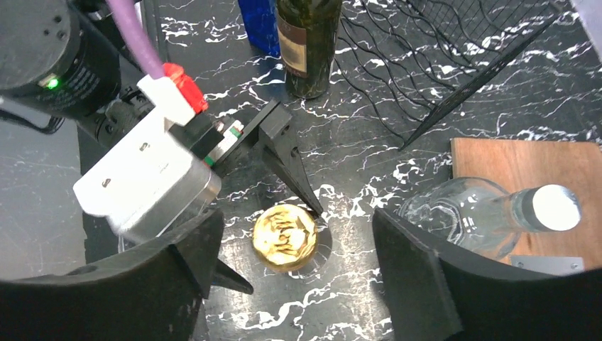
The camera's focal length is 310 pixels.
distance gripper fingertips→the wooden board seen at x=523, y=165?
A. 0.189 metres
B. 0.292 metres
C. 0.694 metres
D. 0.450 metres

D. 0.450 metres

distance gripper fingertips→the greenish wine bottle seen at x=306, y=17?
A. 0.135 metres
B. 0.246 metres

B. 0.246 metres

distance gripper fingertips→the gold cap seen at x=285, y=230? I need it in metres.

0.022 metres

